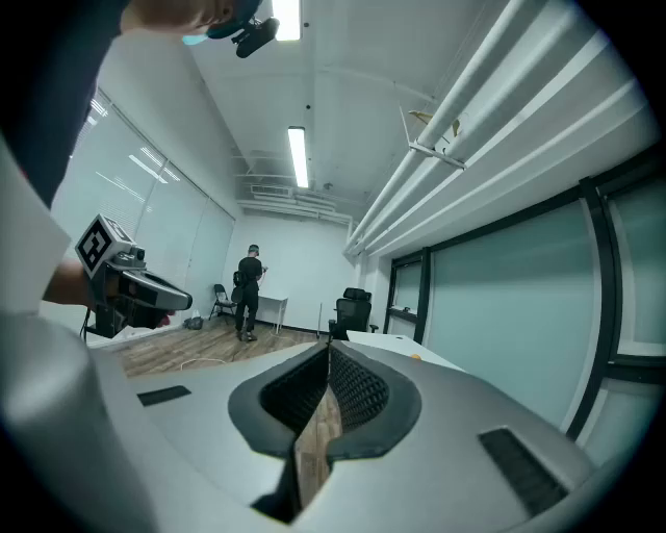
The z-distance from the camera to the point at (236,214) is three hundred forty-five centimetres.
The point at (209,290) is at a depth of two hundred eighty-six centimetres.
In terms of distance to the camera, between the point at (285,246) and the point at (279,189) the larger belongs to the point at (285,246).
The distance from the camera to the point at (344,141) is two hundred eight centimetres.
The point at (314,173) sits two hundred ninety-two centimetres from the camera.
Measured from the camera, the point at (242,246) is three hundred fifty-nine centimetres away.
